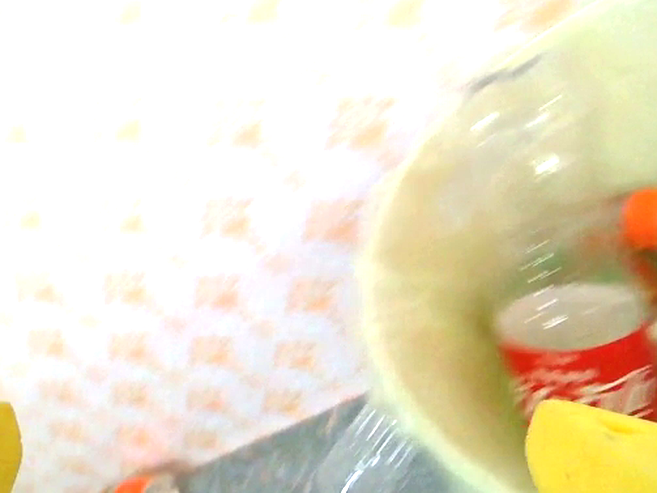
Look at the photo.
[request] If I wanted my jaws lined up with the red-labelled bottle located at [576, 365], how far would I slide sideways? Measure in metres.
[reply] To line the gripper up with the red-labelled bottle located at [576, 365], it needs to move 0.127 metres right.
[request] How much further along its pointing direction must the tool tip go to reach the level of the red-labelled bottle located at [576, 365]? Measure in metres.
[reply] The remaining forward travel before the fingers are even with the red-labelled bottle located at [576, 365] is 0.097 metres.
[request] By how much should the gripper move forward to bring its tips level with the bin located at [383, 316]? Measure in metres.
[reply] The remaining forward travel before the fingers are even with the bin located at [383, 316] is 0.126 metres.
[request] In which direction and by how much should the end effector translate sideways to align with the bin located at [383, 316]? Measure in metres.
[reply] The TCP must translate sideways to align with the bin located at [383, 316], by 0.051 metres right.
